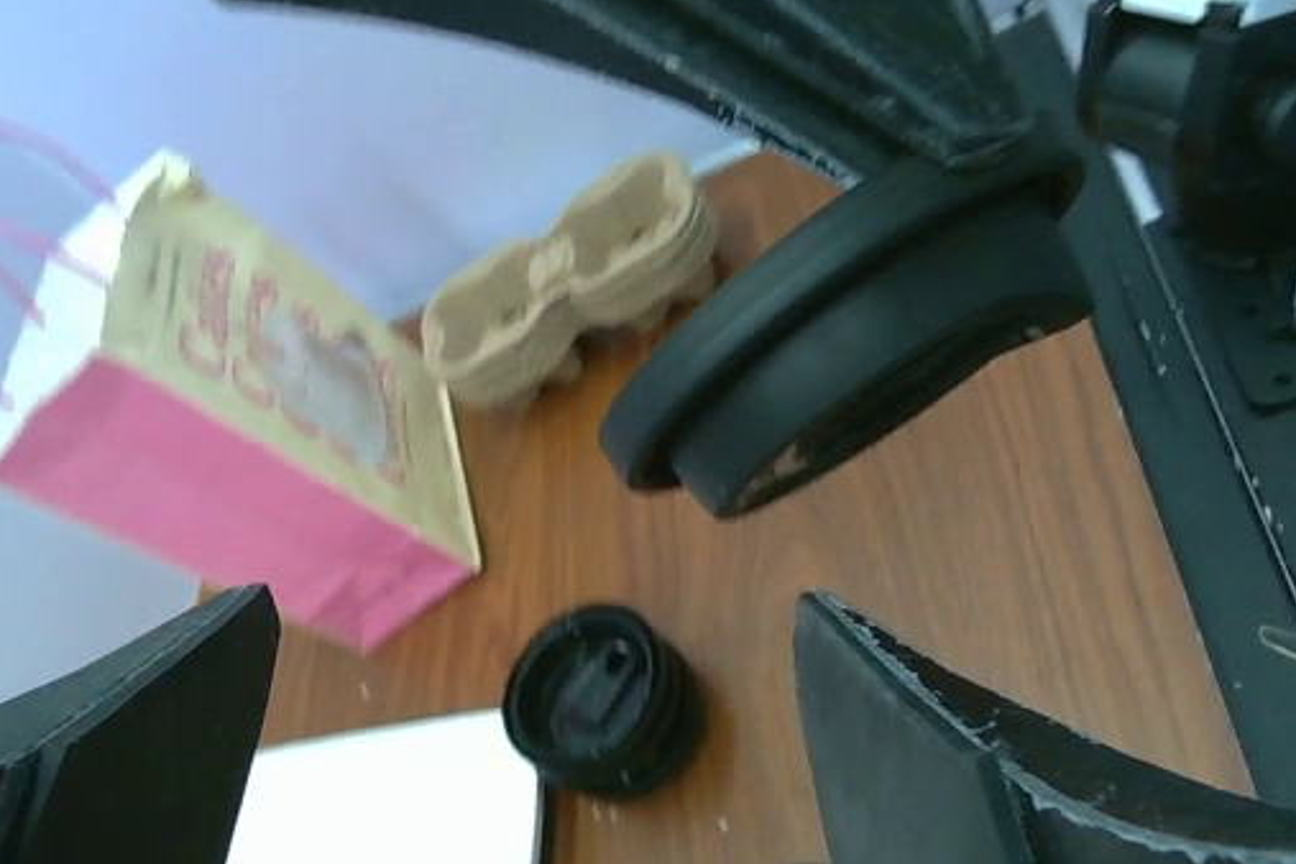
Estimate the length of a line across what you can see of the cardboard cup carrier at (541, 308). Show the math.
Real size ≈ 20.5 cm
Edges: (443, 374), (705, 200)
Apparent size = sqrt((705 - 443)^2 + (374 - 200)^2) = 315 px
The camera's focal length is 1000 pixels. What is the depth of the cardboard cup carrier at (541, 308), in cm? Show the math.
Depth = focal length * real size / apparent size = 1000 * 20.5 / 315 = 65.1 cm
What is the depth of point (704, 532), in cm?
57.4
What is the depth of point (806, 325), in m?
0.131
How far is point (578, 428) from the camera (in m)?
0.680
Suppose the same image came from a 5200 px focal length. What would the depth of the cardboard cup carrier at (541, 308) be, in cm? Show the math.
Depth = focal length * real size / apparent size = 5200 * 20.5 / 315 = 338.4 cm
